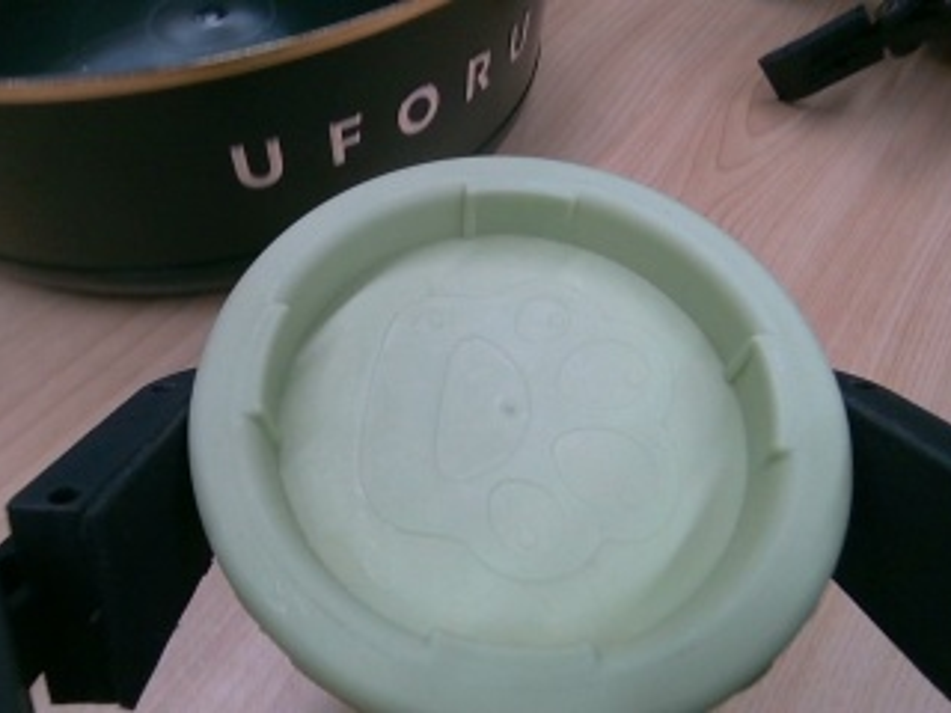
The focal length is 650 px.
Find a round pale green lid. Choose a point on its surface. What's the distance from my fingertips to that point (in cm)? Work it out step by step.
Where the fingertips would meet: pixel (486, 399), depth ≈ 11.4 cm
Round pale green lid: pixel (521, 453), depth ≈ 8.1 cm
Ahead = object depth - fingertip depth = 8.1 - 11.4 = -3.3 cm
Right of the fingertips ≈ 0.2 cm
Down from the fingertips ≈ 0.5 cm
Straight-line distance = √(ahead² + right² + down²) = √((-3.3)² + 0.2² + 0.5²) = 3.3 cm
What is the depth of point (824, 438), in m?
0.075
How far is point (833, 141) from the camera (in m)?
0.268
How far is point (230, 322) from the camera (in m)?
0.081
